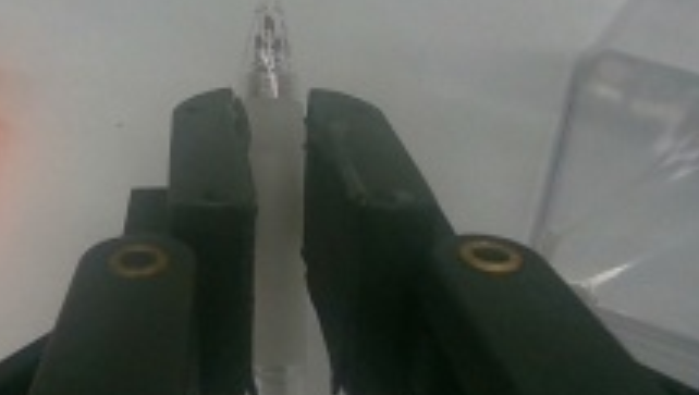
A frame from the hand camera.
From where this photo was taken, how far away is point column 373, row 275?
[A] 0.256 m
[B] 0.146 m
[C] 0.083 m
[C]
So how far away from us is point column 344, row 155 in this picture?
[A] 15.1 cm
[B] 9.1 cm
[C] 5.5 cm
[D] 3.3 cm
[B]
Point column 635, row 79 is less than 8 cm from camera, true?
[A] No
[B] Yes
[A]
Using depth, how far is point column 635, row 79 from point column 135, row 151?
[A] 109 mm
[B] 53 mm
[A]
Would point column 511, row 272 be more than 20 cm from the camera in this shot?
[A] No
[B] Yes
[A]
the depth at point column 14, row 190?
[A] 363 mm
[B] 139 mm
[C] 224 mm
[B]
